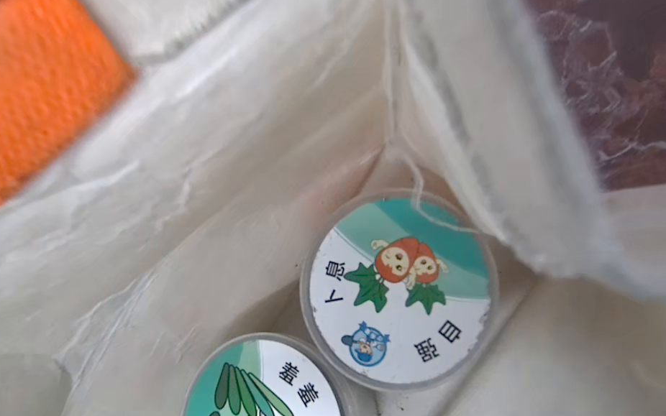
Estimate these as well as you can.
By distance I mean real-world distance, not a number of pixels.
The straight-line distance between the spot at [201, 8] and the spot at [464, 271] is 16 cm.
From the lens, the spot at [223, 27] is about 9 cm away.
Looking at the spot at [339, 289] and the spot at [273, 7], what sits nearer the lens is the spot at [273, 7].
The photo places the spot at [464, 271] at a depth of 21 cm.
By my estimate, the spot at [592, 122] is 32 cm from the camera.
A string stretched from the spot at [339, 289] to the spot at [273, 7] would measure 14 cm.
